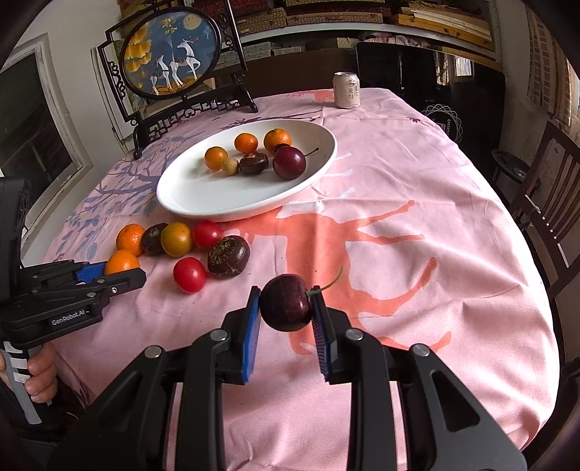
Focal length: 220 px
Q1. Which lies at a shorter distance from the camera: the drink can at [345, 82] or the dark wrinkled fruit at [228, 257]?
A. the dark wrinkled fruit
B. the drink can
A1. A.

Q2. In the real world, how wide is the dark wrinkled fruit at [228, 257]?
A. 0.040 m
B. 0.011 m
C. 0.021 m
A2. A.

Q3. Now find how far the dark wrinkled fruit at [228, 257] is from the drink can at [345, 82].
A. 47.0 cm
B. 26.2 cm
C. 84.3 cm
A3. A.

